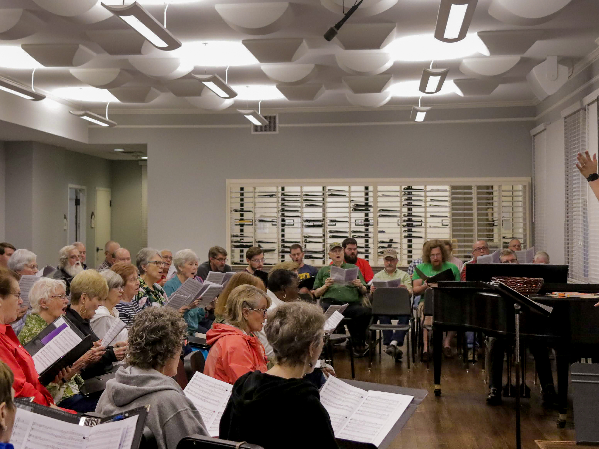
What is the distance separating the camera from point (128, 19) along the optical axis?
5.54 m

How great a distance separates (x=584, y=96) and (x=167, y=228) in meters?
6.77

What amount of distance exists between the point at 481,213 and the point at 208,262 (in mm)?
4917

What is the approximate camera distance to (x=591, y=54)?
866 cm

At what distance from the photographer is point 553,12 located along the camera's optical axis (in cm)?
654

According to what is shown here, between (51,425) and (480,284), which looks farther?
(480,284)

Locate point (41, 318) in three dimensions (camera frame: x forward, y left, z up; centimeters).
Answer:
(456, 158, -58)

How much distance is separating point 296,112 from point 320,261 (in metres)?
2.52

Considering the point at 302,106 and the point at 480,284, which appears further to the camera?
the point at 302,106

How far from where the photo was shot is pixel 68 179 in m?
13.7

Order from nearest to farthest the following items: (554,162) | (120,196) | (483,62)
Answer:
(483,62) → (554,162) → (120,196)

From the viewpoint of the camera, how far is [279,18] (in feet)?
21.6

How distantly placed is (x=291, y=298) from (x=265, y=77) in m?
4.39

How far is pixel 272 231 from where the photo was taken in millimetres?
12610

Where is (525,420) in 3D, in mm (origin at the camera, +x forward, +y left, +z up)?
(6258, -1804, -1572)

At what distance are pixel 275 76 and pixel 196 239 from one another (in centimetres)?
428

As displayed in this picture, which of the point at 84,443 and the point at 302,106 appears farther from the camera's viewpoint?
the point at 302,106

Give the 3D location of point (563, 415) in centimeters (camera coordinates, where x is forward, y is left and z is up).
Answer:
(608, -204, -148)

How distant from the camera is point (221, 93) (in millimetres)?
9269

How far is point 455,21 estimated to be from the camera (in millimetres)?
5714

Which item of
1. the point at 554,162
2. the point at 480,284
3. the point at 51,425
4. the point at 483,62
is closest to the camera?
the point at 51,425

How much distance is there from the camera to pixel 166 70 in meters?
8.67

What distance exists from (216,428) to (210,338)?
124 cm
